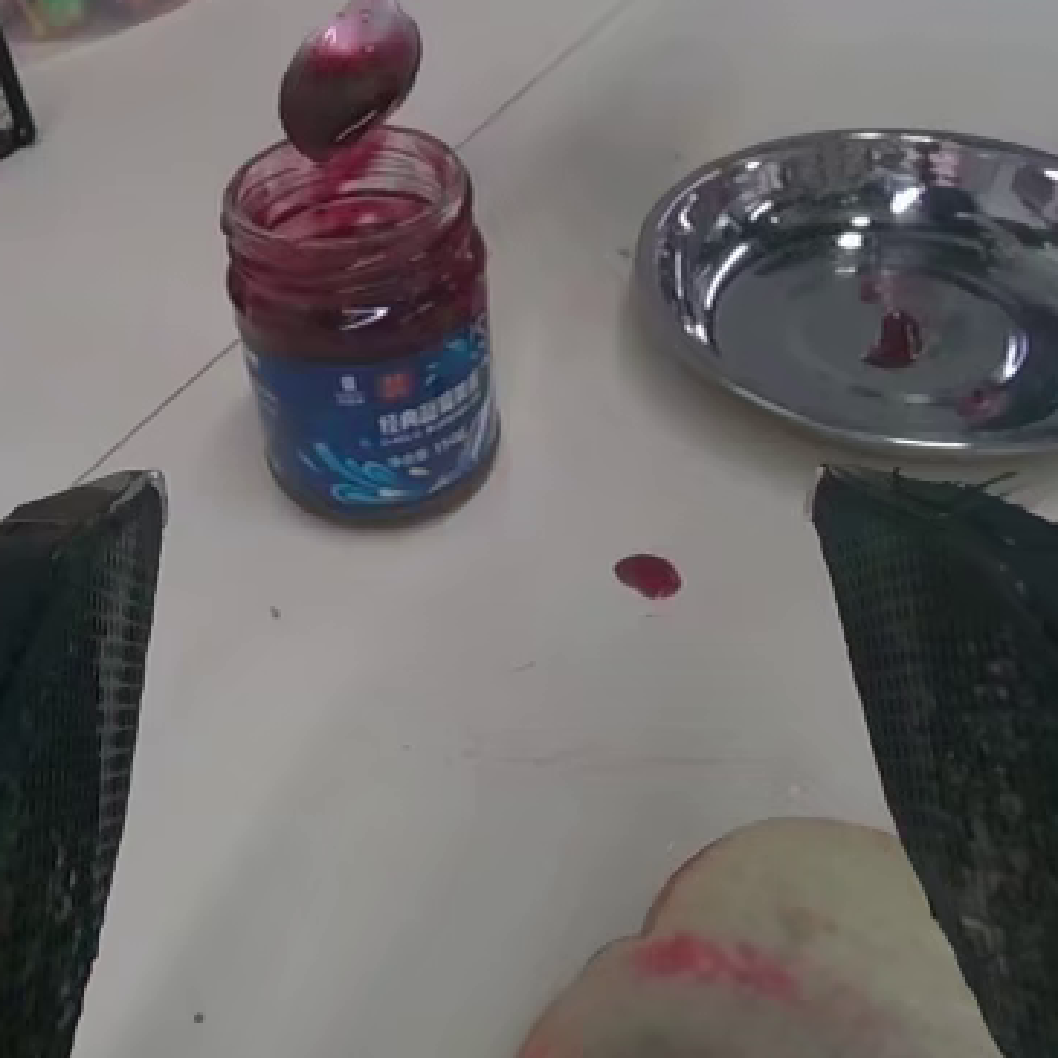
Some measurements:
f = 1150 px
the dark red jam @ [355, 250] or the round steel dish nearer to camera
the dark red jam

To pick up the dark red jam @ [355, 250], how wide is it across?
approx. 5.3 centimetres

Check the length of the dark red jam @ [355, 250].
approx. 8.5 centimetres

Guess how far the bread slice @ [792, 969] is from the lens.
approx. 17.7 centimetres

